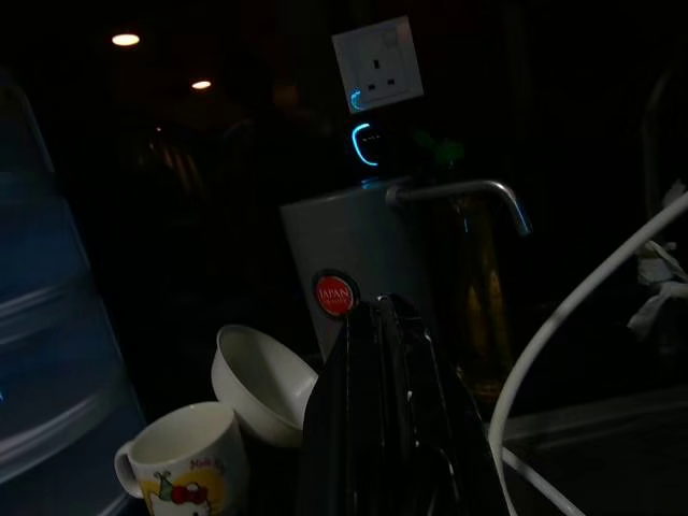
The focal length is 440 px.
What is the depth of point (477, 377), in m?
0.436
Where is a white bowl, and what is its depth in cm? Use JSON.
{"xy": [261, 378], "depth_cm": 46.6}
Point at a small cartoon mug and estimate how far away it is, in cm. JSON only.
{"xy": [185, 464], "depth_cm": 31.5}
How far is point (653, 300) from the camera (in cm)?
41.6
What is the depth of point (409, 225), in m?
0.363
